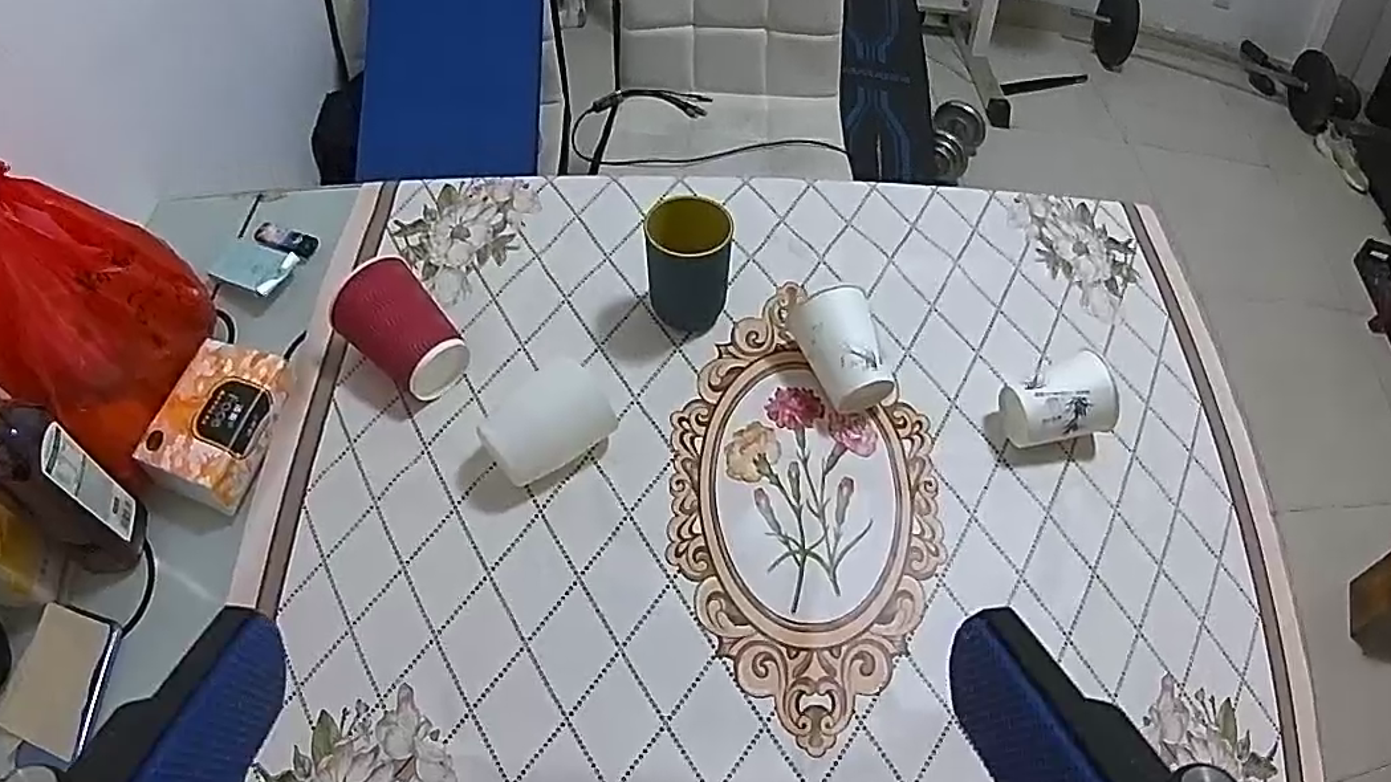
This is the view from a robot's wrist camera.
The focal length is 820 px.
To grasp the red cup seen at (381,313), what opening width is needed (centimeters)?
7.5 cm

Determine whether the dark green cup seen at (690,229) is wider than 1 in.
Yes

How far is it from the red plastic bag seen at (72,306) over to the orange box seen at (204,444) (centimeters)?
17.7 cm

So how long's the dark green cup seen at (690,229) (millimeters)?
124 mm

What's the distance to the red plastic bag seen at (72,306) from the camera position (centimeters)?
59.9 cm

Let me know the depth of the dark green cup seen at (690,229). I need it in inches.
27.2 in

